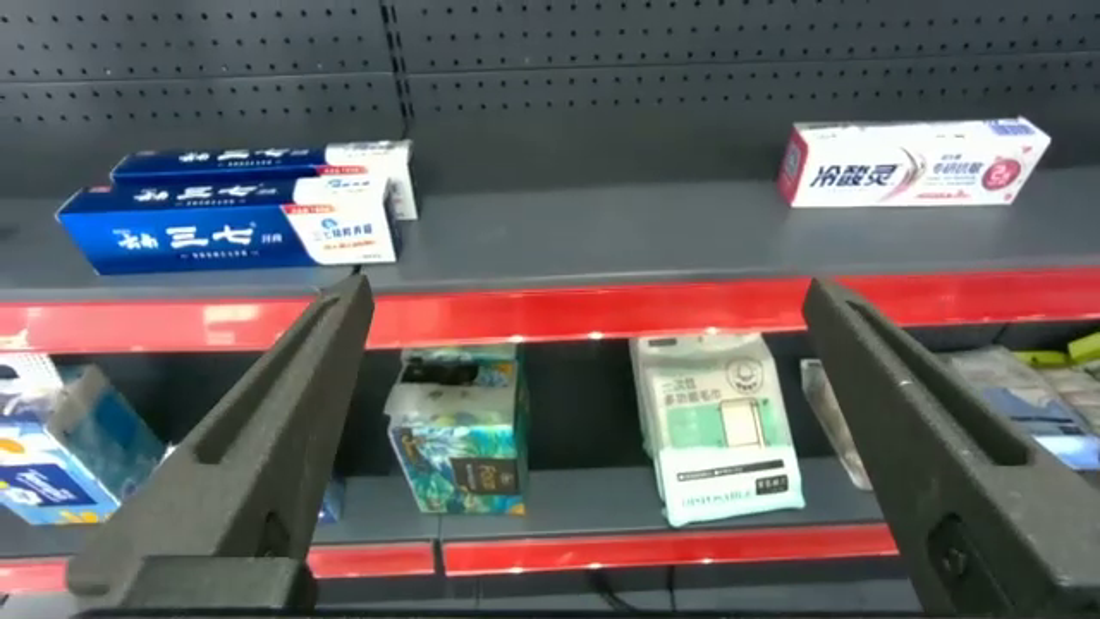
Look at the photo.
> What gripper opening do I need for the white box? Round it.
6 cm
